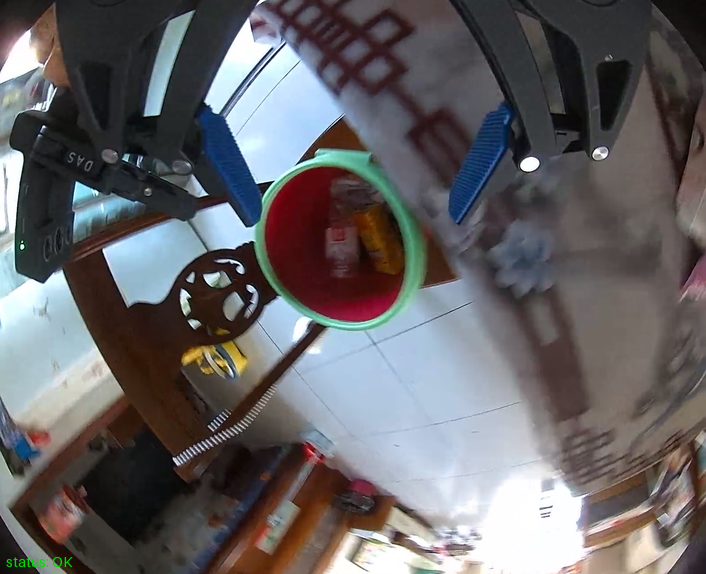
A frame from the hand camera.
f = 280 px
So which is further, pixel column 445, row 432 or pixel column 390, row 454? Pixel column 390, row 454
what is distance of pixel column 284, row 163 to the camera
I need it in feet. About 3.6 feet
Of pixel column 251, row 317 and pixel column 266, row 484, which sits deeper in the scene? Pixel column 266, row 484
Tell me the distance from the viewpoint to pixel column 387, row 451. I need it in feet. About 5.3 feet
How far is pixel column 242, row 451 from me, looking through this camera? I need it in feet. About 8.3 feet
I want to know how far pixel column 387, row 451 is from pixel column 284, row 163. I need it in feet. About 5.8 feet
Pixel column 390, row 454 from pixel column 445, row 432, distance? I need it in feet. About 1.6 feet
